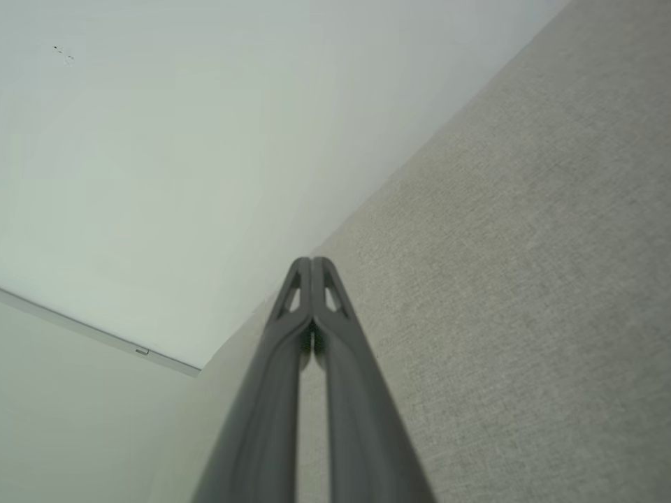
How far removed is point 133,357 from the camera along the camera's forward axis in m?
1.034

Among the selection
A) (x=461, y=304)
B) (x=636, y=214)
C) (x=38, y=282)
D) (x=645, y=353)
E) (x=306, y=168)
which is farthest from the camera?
(x=38, y=282)

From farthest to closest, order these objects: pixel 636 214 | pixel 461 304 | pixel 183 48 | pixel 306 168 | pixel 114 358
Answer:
pixel 114 358
pixel 306 168
pixel 183 48
pixel 461 304
pixel 636 214

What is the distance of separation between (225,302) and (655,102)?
852 mm

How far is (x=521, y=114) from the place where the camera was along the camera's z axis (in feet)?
0.934

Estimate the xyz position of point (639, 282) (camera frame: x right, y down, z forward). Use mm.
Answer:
(138, 14, 161)

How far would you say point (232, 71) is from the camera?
0.536m

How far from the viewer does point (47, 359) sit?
860 millimetres

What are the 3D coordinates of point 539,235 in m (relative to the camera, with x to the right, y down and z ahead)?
(0.122, -0.010, 0.212)

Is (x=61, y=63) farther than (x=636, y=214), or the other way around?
(x=61, y=63)

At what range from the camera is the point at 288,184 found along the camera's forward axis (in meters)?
0.660

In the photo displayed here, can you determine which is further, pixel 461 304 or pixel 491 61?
pixel 491 61

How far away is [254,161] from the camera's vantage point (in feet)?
2.070

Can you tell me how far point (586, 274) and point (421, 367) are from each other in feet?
0.358

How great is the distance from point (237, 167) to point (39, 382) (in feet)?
2.641

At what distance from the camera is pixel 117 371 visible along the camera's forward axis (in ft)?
3.221

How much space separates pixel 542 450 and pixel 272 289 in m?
0.720

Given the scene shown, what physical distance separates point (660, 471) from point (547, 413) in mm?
43

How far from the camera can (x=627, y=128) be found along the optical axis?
20.2 centimetres

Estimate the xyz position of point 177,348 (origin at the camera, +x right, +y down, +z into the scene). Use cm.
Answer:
(-49.1, 30.2, 101.7)

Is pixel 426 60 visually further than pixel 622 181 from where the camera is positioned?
Yes

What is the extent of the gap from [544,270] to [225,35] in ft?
1.781

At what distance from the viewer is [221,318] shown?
2.998ft
